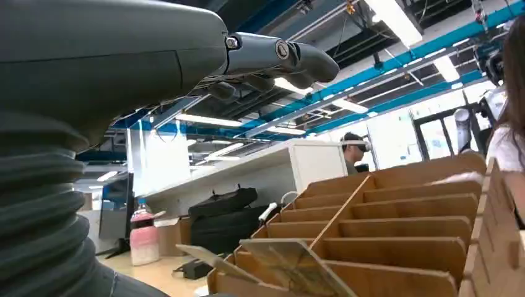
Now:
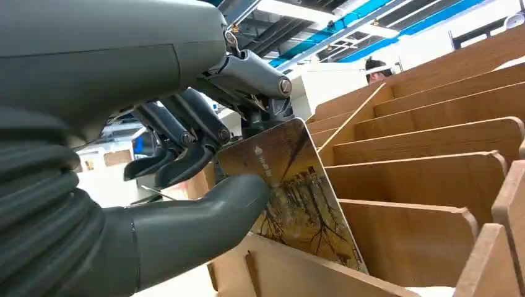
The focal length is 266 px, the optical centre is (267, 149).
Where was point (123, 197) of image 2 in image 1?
hidden
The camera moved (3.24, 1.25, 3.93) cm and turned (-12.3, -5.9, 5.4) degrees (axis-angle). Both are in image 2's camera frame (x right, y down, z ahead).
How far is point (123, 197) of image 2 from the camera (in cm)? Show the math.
Same point in image 1: hidden, so can't triangulate
Depth ~ 146.3 cm
